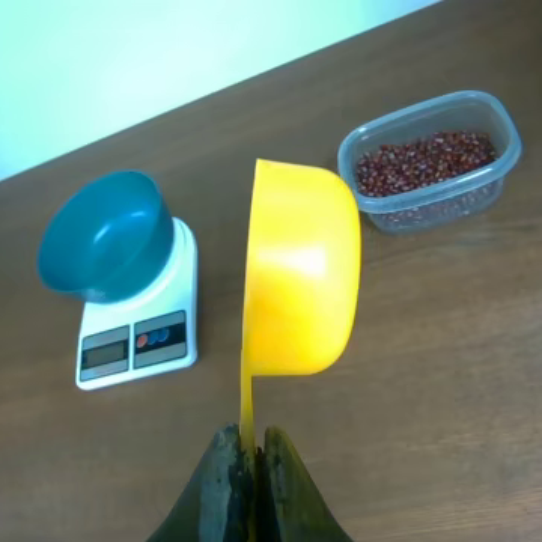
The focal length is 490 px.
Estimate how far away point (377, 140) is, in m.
0.516
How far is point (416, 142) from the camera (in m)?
0.514
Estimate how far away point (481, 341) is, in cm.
42.3
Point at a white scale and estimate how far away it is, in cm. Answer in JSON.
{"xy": [136, 336], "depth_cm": 55.8}
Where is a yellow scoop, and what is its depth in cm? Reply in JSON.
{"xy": [303, 294], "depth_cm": 11.0}
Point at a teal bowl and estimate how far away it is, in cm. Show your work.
Position in the image: (109, 235)
Opposite edges: (40, 278), (167, 209)
Size in the image = sqrt((167 - 40)^2 + (278 - 209)^2) = 145 px
Actual size ≈ 16.8 cm
Distance from the camera = focal length * actual size / size in the image = 490 * 16.8 / 145 = 56.8 cm
